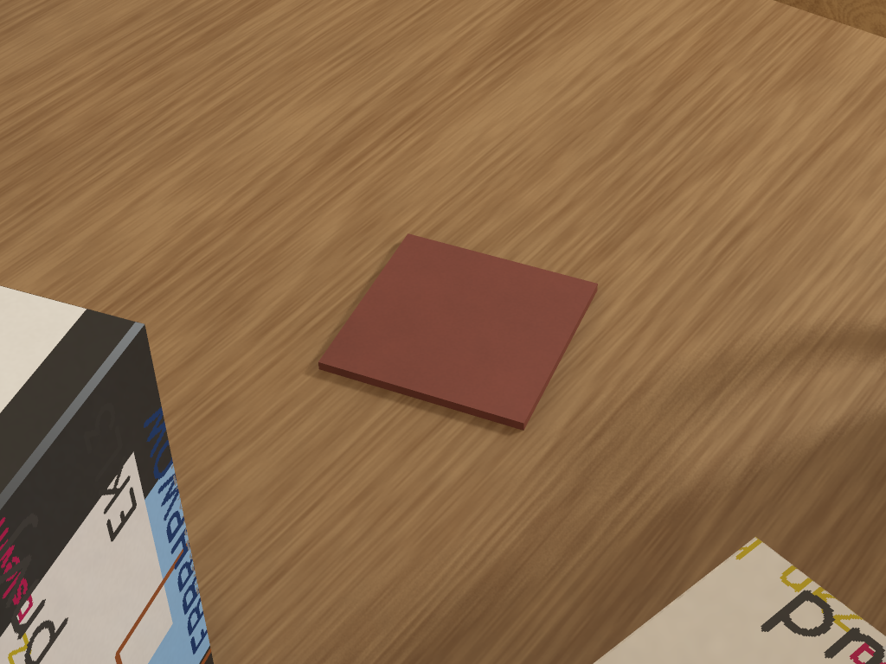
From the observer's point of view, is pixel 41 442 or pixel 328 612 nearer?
pixel 41 442

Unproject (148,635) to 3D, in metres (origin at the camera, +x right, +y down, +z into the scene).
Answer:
(-0.043, 0.045, 0.214)

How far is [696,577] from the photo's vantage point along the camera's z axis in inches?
12.86

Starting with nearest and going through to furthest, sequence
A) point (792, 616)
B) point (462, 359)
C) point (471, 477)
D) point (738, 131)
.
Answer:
point (792, 616) → point (471, 477) → point (462, 359) → point (738, 131)

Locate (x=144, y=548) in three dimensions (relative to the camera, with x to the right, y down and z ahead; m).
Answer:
(-0.042, 0.031, 0.206)

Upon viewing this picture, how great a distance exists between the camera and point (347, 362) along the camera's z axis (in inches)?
14.75

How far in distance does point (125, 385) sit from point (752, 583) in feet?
0.496

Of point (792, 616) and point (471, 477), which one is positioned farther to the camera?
point (471, 477)

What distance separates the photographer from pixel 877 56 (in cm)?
48.2

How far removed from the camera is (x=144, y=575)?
8.20 inches

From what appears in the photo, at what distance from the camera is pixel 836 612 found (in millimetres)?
286

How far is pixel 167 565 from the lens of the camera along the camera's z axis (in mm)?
215

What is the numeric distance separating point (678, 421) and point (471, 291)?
69mm

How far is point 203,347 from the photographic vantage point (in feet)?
1.256

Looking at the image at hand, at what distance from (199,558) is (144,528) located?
0.430 feet

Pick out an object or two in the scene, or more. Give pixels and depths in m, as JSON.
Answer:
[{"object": "tile", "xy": [461, 330], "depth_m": 0.383}]

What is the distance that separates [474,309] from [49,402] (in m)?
0.218

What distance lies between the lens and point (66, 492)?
18.1cm
